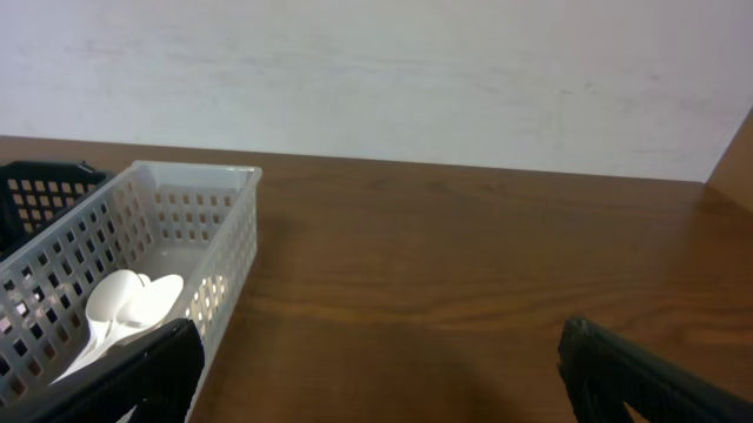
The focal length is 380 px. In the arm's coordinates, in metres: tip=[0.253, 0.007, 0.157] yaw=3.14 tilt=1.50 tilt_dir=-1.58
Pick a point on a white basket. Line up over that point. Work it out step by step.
White basket: at (140, 246)
Spot straight below the gripper: below the image
Offset right in the image: about -0.220 m
Offset up in the image: about 0.237 m
Image right, in the arm's axes = (cos(yaw), sin(yaw)) = (cos(3.14), sin(3.14)) = (-1.000, 0.002)
Image up, in the arm's axes = (-sin(yaw), cos(yaw)) = (-0.002, -1.000)
Move = offset right * image right + offset up * image up = -0.220 * (-1.000, 0.002) + 0.237 * (-0.002, -1.000) = (0.220, -0.237) m
Target = tip + move = (0.253, 0.007) + (0.220, -0.237) = (0.473, -0.230) m
Length of the move = sqrt(0.220^2 + (-0.237)^2) = 0.323 m
Lined up already (within 0.02 m)? 0.323 >= 0.02, so no
